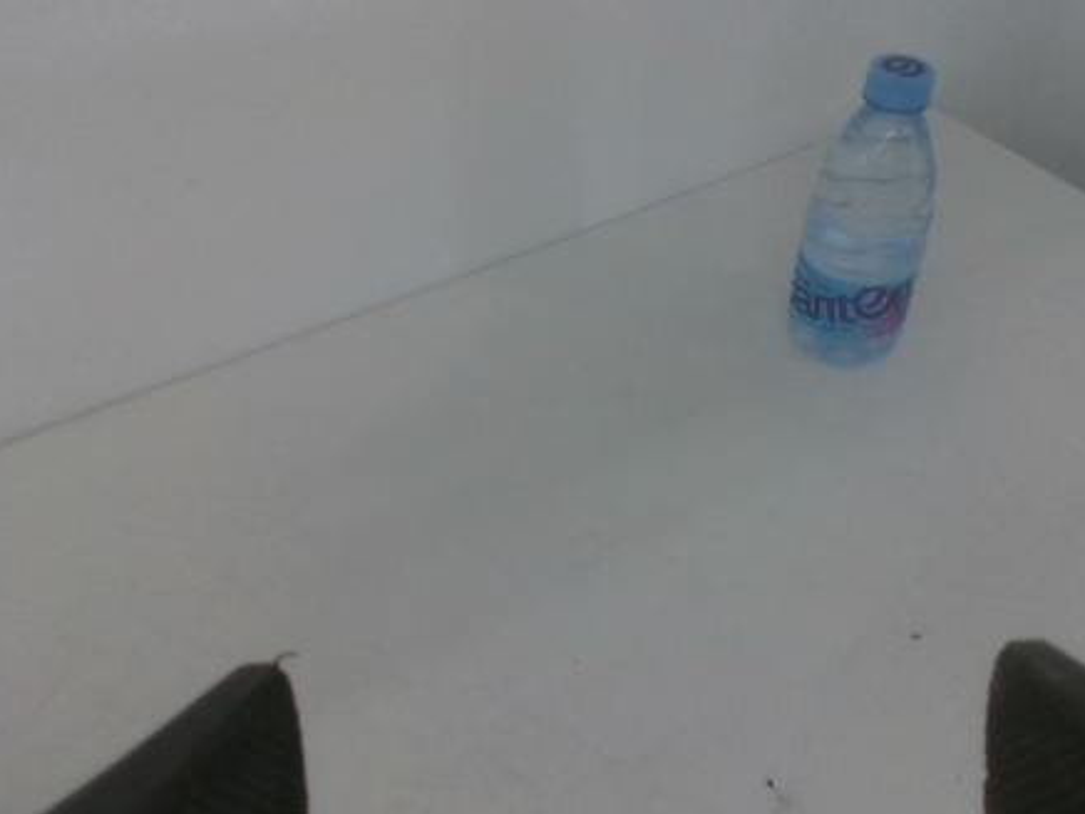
Query: Let me know whether the bottle near 862,222 exceeds 0.03 metres in width. Answer in JSON.
Result: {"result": true}
Query: Looking at this picture, how long is the bottle near 862,222 in m? Answer in JSON.
Result: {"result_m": 0.166}
